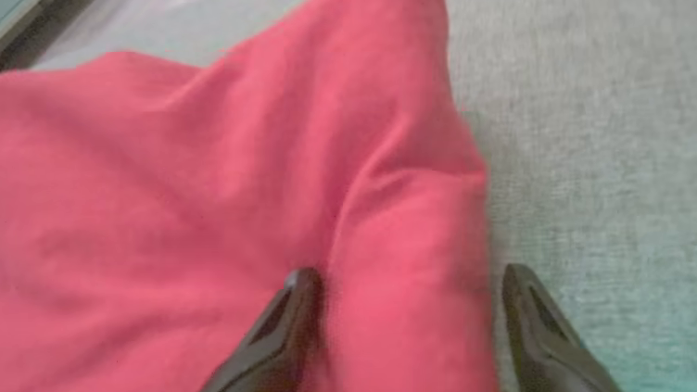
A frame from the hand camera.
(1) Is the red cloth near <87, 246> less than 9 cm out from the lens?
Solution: No
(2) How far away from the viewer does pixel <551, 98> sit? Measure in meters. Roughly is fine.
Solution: 0.12 m
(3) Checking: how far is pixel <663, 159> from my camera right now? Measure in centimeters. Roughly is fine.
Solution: 9 cm
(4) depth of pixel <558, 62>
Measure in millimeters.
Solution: 124 mm
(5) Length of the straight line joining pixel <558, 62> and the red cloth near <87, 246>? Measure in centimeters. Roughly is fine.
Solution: 13 cm
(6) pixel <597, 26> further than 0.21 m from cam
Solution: No
